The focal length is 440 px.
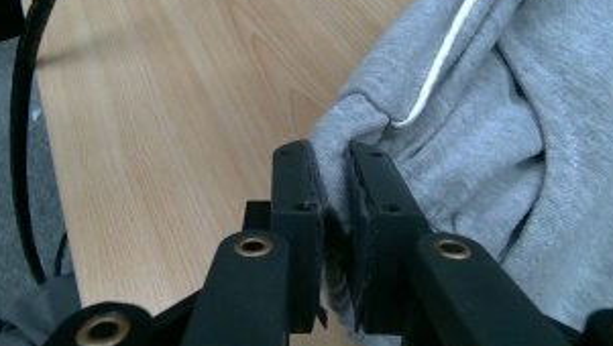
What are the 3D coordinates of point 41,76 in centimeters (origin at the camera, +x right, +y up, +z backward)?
(-16.7, 6.1, -27.0)

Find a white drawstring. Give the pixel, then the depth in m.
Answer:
[438,62], 0.139 m

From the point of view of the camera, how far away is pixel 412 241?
0.256ft

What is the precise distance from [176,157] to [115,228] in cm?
4.9

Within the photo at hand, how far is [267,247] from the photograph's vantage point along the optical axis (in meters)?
0.07

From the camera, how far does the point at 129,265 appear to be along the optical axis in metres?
0.20

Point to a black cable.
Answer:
(21, 96)

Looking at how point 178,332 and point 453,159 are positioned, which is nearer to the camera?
point 178,332

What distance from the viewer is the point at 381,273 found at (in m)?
0.08

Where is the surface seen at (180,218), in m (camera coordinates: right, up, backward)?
(-0.062, -0.023, -0.216)

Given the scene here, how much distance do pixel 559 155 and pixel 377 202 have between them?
120mm

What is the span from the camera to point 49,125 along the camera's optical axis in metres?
0.25

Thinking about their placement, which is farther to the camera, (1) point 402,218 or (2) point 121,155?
(2) point 121,155

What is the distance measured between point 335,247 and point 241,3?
272 millimetres

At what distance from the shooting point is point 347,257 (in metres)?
0.10

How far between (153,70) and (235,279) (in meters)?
0.24

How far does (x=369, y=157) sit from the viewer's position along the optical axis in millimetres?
97

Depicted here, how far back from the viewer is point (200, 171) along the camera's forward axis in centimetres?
23.3
